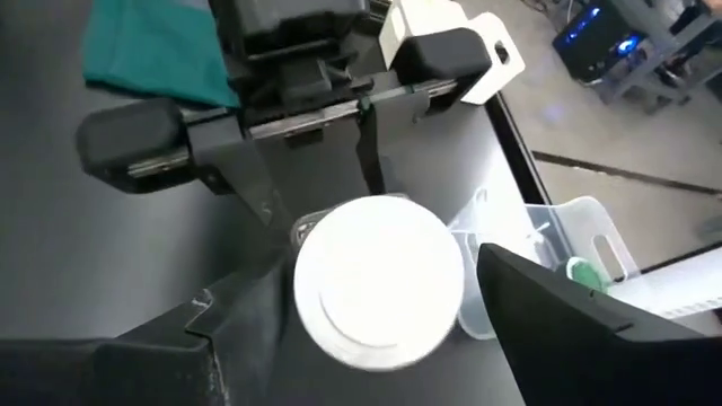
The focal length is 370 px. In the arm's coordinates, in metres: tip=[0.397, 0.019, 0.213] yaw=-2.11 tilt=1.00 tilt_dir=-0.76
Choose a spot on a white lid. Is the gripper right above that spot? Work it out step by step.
White lid: pixel (378, 280)
Where the gripper would land: (394, 264)
Error right in the image ≈ -0.011 m
Error up in the image ≈ -0.013 m
Image right, in the arm's axes = (cos(yaw), sin(yaw)) = (cos(-2.11), sin(-2.11)) = (-0.513, -0.858)
Image up, in the arm's axes = (-sin(yaw), cos(yaw)) = (0.858, -0.513)
Move = error right × image right + error up × image up = -0.011 × (-0.513, -0.858) + (-0.013) × (0.858, -0.513) = (-0.006, 0.016) m
Target = tip + move = (0.397, 0.019) + (-0.006, 0.016) = (0.391, 0.035) m
Length of the move = √((-0.006)² + 0.016²) = 0.017 m
Lined up (within 0.02 m)? 0.017 < 0.02, so yes
